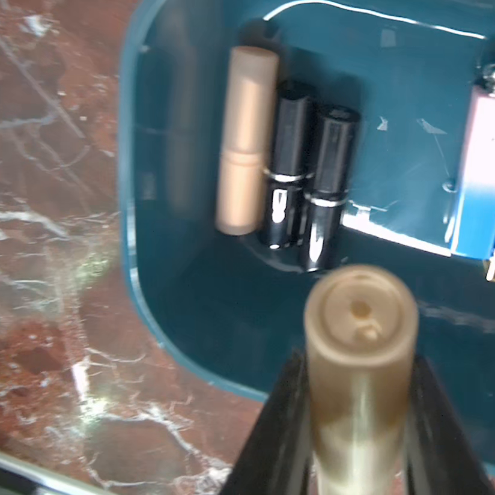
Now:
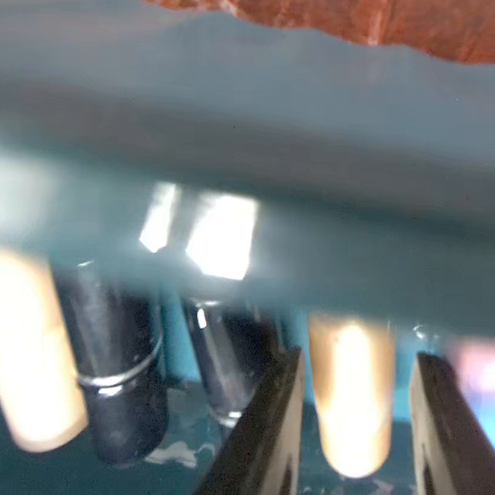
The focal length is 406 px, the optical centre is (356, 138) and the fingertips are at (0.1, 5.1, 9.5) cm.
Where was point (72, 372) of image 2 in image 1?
[265, 169]
